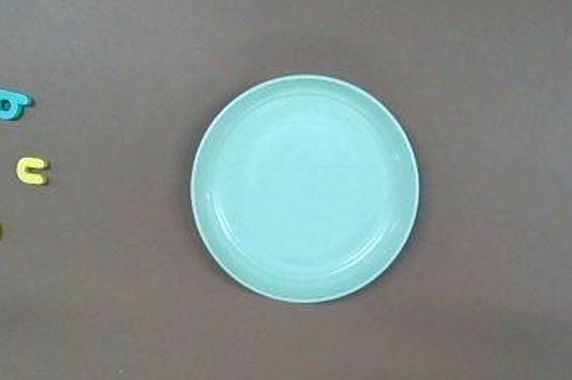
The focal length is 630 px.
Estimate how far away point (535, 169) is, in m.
0.562
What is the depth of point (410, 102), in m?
0.552
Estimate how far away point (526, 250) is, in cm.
57.8
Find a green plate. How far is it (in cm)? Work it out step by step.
Position in the image: (306, 189)
Endpoints: (190, 190), (419, 190)
Span in pixels = 419 − 190 = 229 px
Actual span ≈ 20.0 cm
Depth = focal length × actual span / span in pixels = 630 × 20.0 / 229 = 55.0 cm
